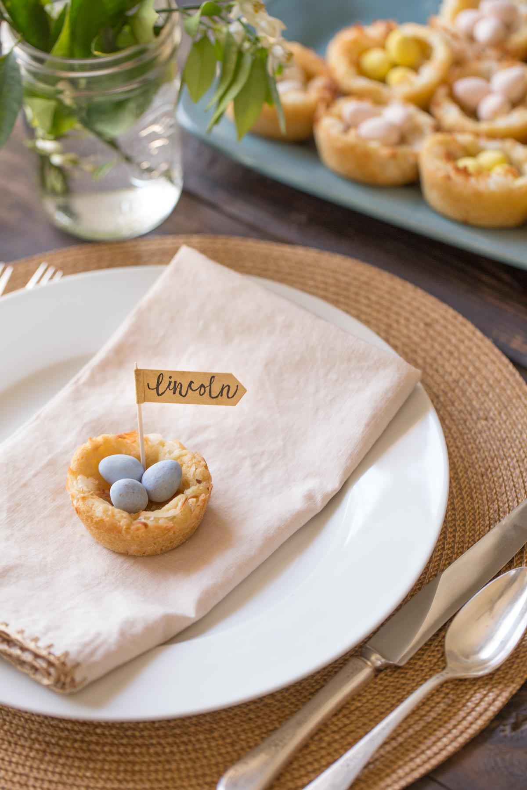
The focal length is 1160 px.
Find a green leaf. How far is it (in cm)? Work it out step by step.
Location: (250, 98)
Opposite edges: (239, 139), (261, 59)
Apparent size = sqrt((261 - 239)**2 + (139 - 59)**2) = 83 px
Physical size ~ 4.8 cm
Depth = focal length * physical size / apparent size = 1160 * 4.8 / 83 = 67.1 cm
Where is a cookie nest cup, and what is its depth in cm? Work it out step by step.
Location: (145, 521)
Opposite edges: (66, 480), (205, 509)
Apparent size = sqrt((205 - 66)**2 + (509 - 480)**2) = 142 px
Physical size ~ 6.6 cm
Depth = focal length * physical size / apparent size = 1160 * 6.6 / 142 = 53.9 cm
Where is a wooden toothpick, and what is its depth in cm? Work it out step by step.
Location: (141, 432)
Opposite edges: (136, 362), (144, 468)
Apparent size = sqrt((144 - 136)**2 + (468 - 362)**2) = 106 px
Physical size ~ 5.2 cm
Depth = focal length * physical size / apparent size = 1160 * 5.2 / 106 = 56.9 cm
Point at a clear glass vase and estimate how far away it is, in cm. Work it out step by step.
Location: (105, 137)
Opposite edges: (105, 56), (107, 238)
Apparent size = sqrt((107 - 105)**2 + (238 - 56)**2) = 182 px
Physical size ~ 11.2 cm
Depth = focal length * physical size / apparent size = 1160 * 11.2 / 182 = 71.4 cm
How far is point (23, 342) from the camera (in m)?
0.64
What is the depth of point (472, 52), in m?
0.83
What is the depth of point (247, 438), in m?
0.59
